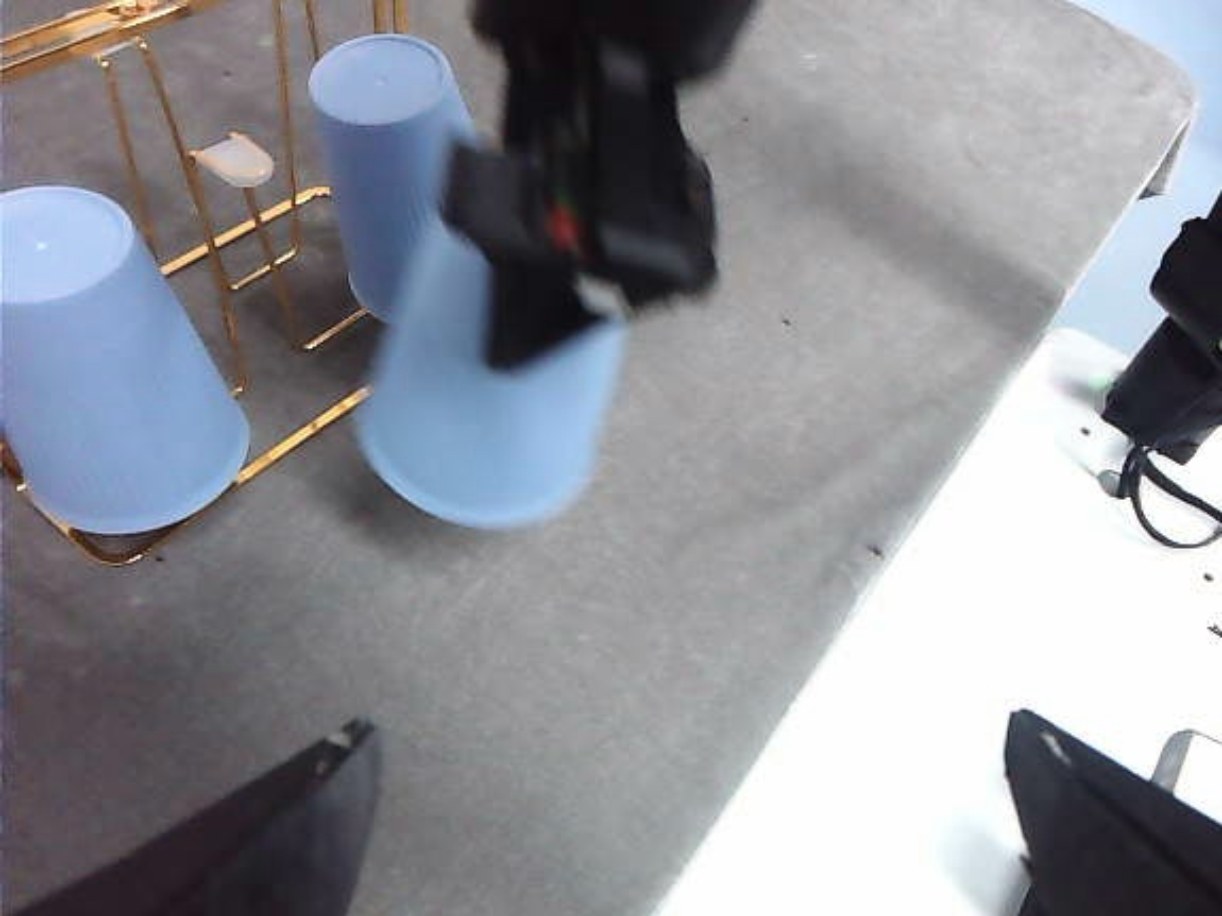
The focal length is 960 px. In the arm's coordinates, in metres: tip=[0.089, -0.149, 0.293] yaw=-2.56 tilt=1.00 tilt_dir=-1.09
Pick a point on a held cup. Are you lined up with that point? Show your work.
Held cup: at (485, 406)
Going straight down, the gripper lands: below the picture
Gap right in the picture ~ -0.051 m
Gap up in the picture ~ 0.161 m
Picture right, in the arm's axes = (cos(yaw), sin(yaw)) = (cos(-2.56), sin(-2.56)) = (-0.836, -0.549)
Picture up, in the arm's axes = (-sin(yaw), cos(yaw)) = (0.549, -0.836)
Move = gap right * picture right + gap up * picture up = -0.051 * (-0.836, -0.549) + 0.161 * (0.549, -0.836) = (0.131, -0.107) m
Goal = tip + move = (0.089, -0.149) + (0.131, -0.107) = (0.220, -0.256) m
Length of the move = sqrt(0.131**2 + (-0.107)**2) = 0.169 m
Lined up (within 0.02 m)? 0.169 >= 0.02, so no
